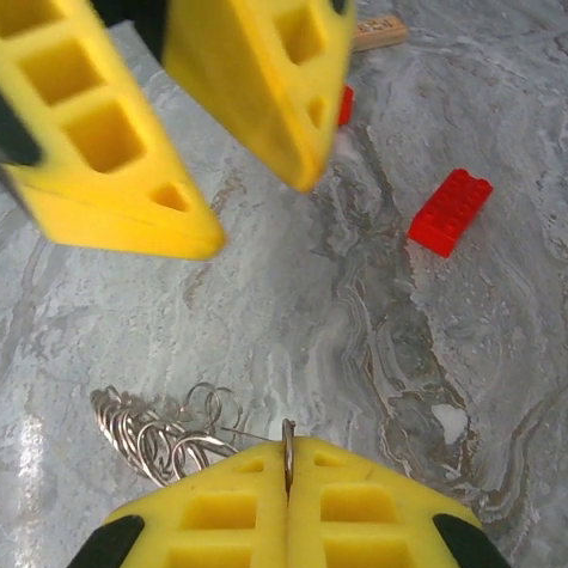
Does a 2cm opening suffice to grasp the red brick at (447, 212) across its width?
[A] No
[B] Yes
[A]
